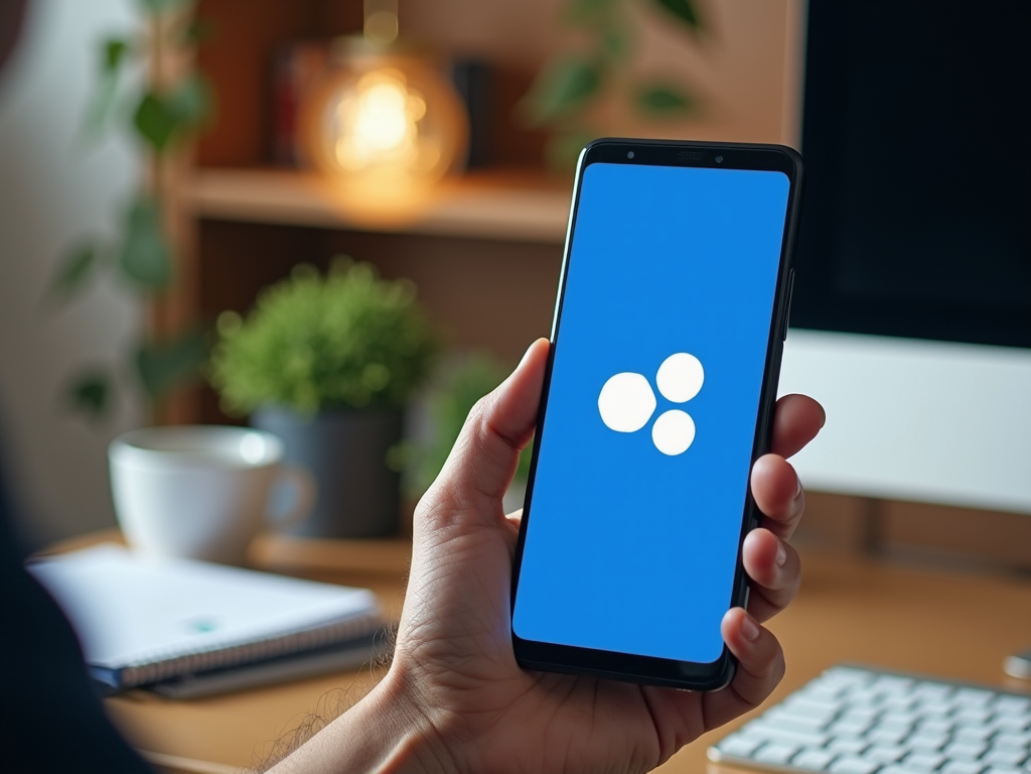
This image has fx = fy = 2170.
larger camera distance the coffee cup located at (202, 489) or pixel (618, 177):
The coffee cup located at (202, 489)
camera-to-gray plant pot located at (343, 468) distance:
1.368 m
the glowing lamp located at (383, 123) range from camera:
1.452 m
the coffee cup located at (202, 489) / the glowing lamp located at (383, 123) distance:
0.315 m
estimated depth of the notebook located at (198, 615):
1.157 m
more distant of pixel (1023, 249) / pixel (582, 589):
Pixel (1023, 249)
